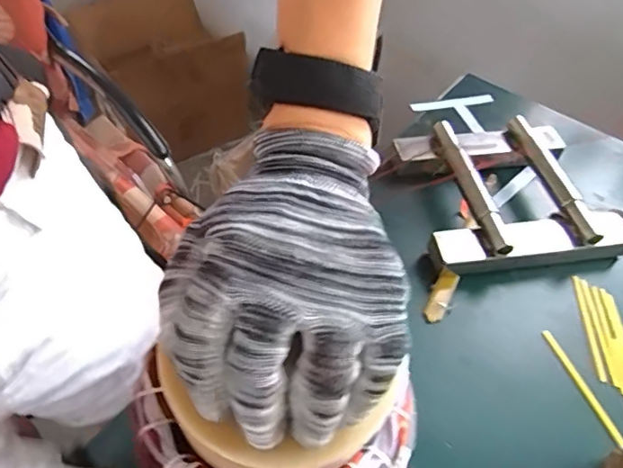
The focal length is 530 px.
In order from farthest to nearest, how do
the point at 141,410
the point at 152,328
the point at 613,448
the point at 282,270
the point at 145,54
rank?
1. the point at 145,54
2. the point at 152,328
3. the point at 613,448
4. the point at 141,410
5. the point at 282,270

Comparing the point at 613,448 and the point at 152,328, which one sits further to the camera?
the point at 152,328

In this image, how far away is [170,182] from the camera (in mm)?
846

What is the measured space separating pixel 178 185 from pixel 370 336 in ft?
2.287

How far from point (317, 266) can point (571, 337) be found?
0.384 m

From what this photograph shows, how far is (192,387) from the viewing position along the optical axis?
20.4 cm

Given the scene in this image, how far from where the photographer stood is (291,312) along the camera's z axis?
193 mm

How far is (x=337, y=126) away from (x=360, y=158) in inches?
0.74

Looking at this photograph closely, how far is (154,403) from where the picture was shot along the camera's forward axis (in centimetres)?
26.6

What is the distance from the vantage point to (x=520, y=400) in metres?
0.470

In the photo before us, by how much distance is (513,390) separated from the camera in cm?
47.5

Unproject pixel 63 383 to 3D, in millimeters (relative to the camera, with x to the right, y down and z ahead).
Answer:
(-226, 137, 472)

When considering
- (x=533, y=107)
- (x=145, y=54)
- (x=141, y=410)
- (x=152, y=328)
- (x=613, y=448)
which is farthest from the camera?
(x=145, y=54)

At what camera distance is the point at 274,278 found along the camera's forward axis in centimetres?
19.8

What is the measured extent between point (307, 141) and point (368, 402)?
0.116m

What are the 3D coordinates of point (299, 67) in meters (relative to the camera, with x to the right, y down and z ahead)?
(-0.006, -0.078, 0.250)

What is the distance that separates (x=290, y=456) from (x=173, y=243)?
58.6 cm

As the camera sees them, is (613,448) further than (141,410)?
Yes

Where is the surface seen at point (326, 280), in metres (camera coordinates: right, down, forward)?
(0.006, 0.018, 0.203)

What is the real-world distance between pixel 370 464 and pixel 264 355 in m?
0.110

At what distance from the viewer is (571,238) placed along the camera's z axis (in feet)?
1.793

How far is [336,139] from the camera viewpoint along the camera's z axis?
0.815 ft

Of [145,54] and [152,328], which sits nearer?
[152,328]
